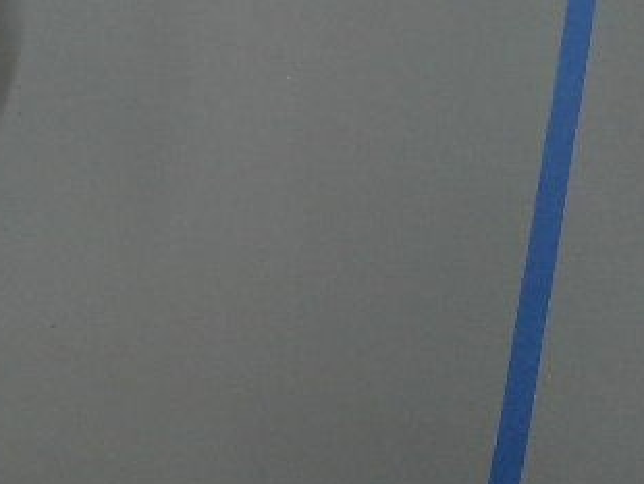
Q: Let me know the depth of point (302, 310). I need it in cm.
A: 34.3cm
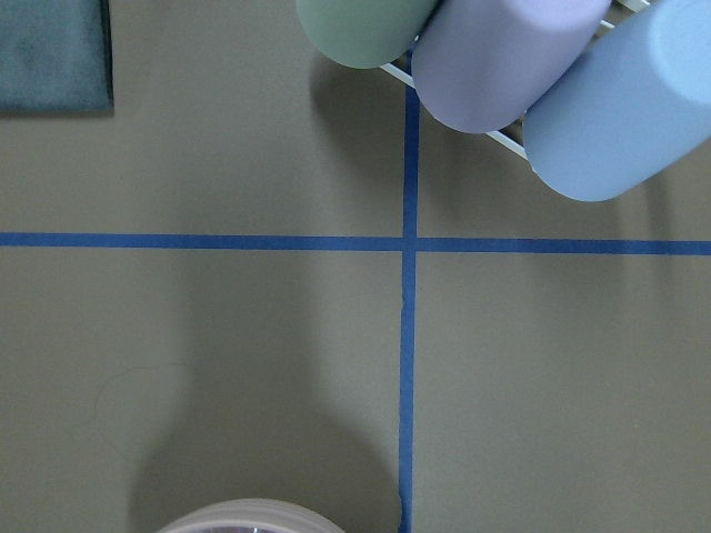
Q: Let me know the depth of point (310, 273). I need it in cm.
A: 37.2cm
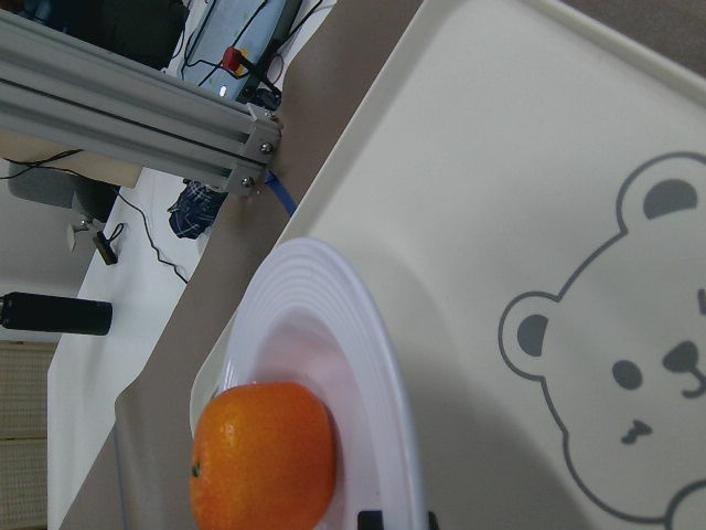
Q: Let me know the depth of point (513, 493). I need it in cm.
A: 20.4cm
